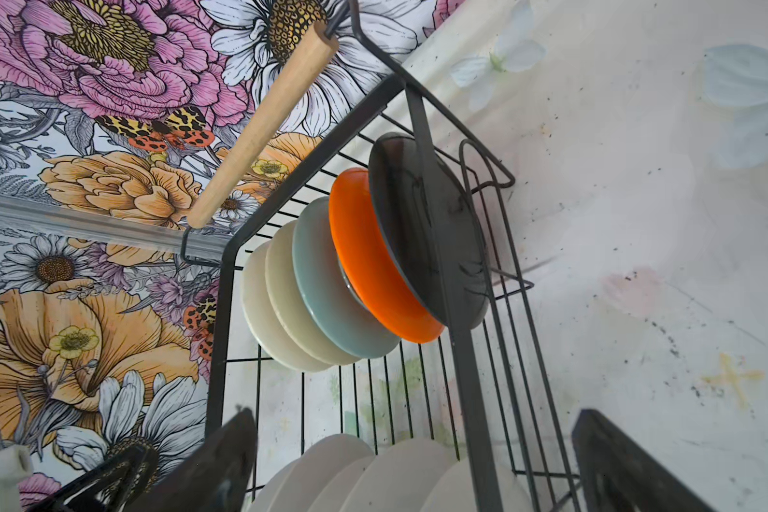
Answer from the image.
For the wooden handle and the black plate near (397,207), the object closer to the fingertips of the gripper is the black plate.
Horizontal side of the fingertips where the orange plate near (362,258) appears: left
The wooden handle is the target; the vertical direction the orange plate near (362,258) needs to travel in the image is up.
